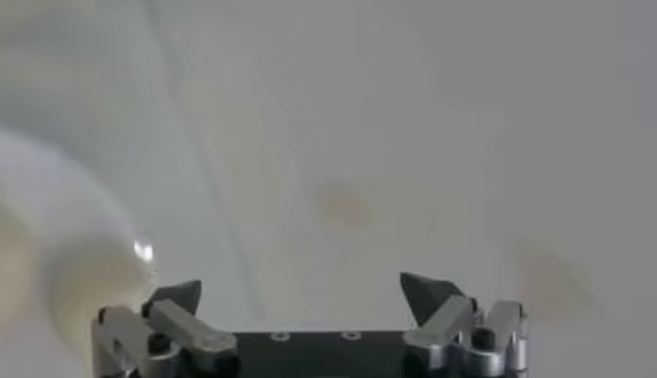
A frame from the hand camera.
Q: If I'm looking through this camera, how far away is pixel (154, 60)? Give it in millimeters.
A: Approximately 585 mm.
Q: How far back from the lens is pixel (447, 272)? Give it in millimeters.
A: 530 mm.
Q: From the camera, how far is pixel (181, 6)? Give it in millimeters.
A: The camera is 590 mm from pixel (181, 6).
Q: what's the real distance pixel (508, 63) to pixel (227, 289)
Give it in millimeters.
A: ~375 mm
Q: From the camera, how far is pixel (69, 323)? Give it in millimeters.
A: I'd say 339 mm.
